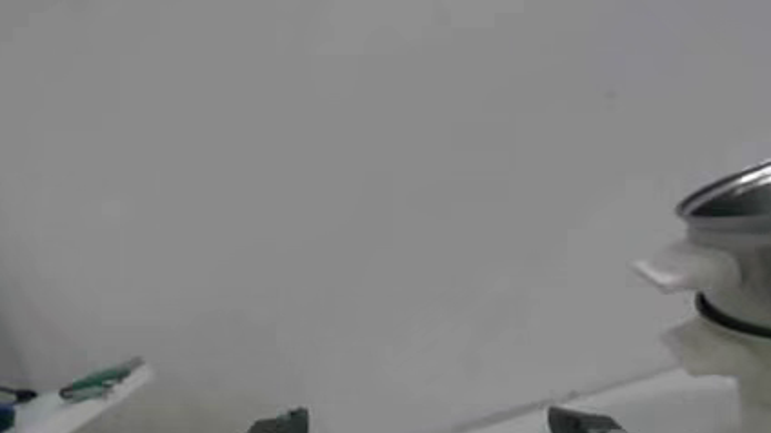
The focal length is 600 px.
The z-distance from the camera to the cream-white oblong handle at pixel (690, 266) is 369 mm.
The estimated length of the cream-white oblong handle at pixel (690, 266) is 67 mm.
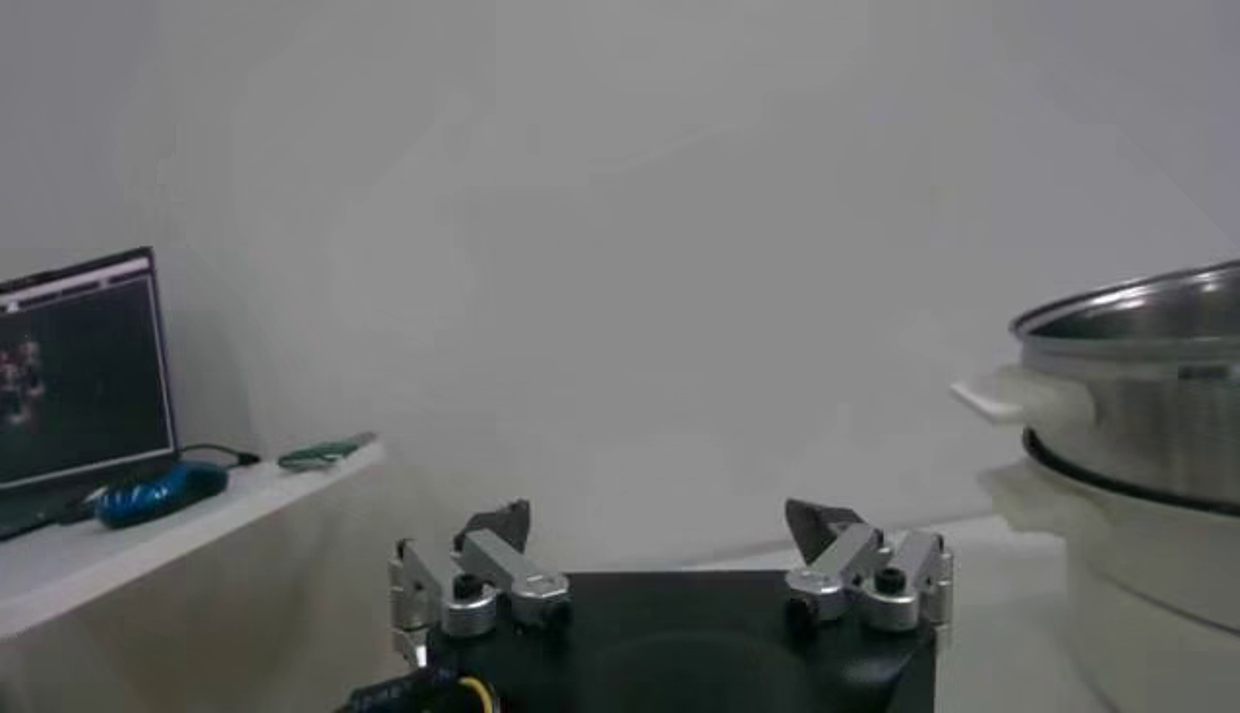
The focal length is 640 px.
The z-distance from the camera to the cream-white oblong handle at pixel (1022, 398) is 319 mm.
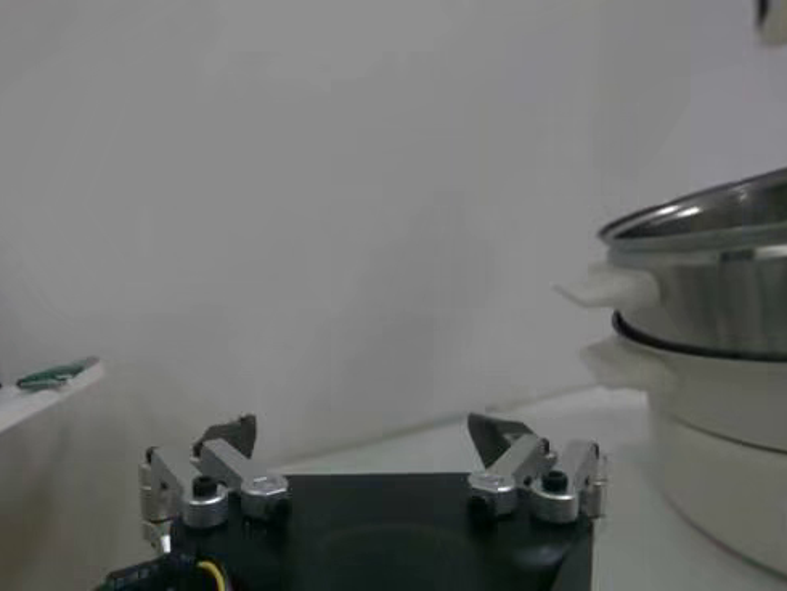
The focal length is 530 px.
The z-distance from the camera to the cream-white oblong handle at pixel (617, 288) is 339 mm.
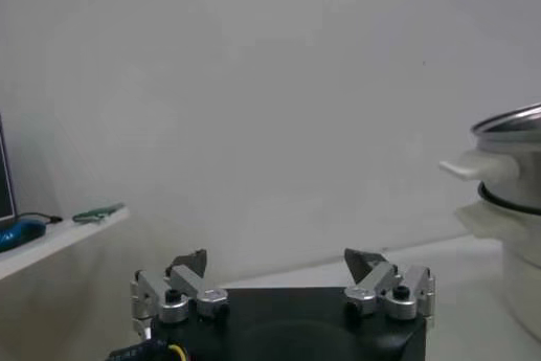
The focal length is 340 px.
The z-distance from the camera to the cream-white oblong handle at pixel (479, 165) is 315 mm.
